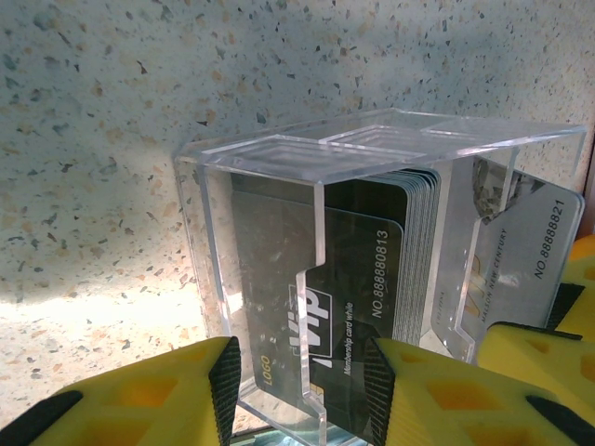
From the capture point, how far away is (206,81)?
0.105 m

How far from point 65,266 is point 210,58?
0.071m

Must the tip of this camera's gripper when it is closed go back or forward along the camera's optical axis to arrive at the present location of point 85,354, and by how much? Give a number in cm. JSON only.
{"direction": "forward", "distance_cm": 1.8}

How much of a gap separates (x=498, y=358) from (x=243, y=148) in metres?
0.096

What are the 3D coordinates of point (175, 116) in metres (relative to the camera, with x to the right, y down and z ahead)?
(-0.035, -0.030, 0.103)

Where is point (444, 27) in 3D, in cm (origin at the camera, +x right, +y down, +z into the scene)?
(6.4, -8.5, 15.6)

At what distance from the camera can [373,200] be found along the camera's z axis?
0.089 meters

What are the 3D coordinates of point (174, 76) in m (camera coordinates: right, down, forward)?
(-0.034, -0.040, 0.100)

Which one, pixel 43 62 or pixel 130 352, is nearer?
pixel 43 62

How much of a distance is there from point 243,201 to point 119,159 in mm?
36

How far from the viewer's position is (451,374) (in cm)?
6.9

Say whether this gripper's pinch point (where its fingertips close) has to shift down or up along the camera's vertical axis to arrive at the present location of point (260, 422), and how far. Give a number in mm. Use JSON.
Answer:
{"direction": "down", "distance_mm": 61}

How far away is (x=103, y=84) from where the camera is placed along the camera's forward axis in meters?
0.090

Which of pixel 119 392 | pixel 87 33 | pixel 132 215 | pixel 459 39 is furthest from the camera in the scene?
pixel 459 39

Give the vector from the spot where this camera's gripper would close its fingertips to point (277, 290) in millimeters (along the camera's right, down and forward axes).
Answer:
(-7, -14, 13)

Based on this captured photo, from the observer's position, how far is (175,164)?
10.8cm

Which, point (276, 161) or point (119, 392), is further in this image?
point (276, 161)

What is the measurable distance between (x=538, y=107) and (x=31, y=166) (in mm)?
271

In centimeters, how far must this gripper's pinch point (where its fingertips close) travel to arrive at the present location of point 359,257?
2.9

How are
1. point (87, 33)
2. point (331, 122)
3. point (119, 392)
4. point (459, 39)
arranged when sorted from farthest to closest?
point (459, 39) > point (331, 122) > point (87, 33) > point (119, 392)

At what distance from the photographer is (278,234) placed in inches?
3.88

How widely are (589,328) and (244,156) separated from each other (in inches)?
4.77

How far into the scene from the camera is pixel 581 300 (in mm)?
118

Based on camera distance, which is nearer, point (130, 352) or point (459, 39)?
point (130, 352)

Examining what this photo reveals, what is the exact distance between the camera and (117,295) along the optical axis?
11.1cm

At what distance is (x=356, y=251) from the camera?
95 millimetres
